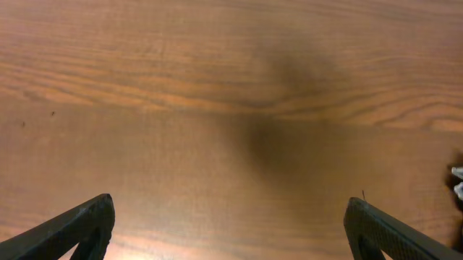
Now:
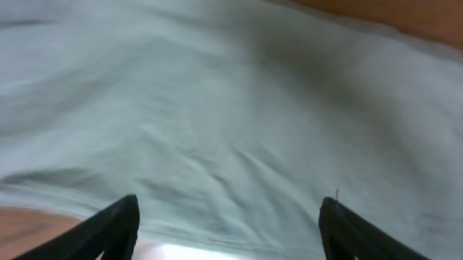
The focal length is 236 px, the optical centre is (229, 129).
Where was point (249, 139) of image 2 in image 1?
[220, 180]
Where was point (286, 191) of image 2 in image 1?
[249, 234]
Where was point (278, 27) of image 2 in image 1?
[254, 94]
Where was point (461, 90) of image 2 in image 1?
[397, 160]
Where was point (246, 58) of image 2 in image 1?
[226, 113]
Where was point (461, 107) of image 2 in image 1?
[399, 174]
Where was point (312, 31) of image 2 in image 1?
[279, 100]
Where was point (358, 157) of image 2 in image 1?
[316, 208]
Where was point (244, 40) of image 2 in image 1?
[226, 100]
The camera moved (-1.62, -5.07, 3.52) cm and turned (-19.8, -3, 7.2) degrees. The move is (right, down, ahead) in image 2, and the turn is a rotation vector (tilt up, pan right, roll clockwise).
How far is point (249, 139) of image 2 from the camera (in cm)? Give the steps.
In image 1: (220, 180)
Lens distortion: small
Corrected for the turn = (220, 180) rotated by (19.8, 3, -7.2) degrees = (234, 98)
Disparity in y = 98 - 139 = -41 px
Pixels from centre = 98 - 129 = -31 px
Depth = (focal length * move down - pixels from centre * move ahead) / disparity = (236 * (-5.07) - (-31) * 3.52) / (-41) = (-1196.52 - (-109.12)) / (-41) = -1087.4 / (-41) = 26.5 cm
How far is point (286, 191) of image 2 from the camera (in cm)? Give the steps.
In image 1: (249, 234)
Lens distortion: small
Corrected for the turn = (249, 234) rotated by (19.8, 3, -7.2) degrees = (267, 143)
Disparity in y = 143 - 191 = -48 px
Pixels from centre = 143 - 129 = 14 px
Depth = (focal length * move down - pixels from centre * move ahead) / disparity = (236 * (-5.07) - 14 * 3.52) / (-48) = (-1196.52 - 49.28) / (-48) = -1245.8 / (-48) = 26.0 cm
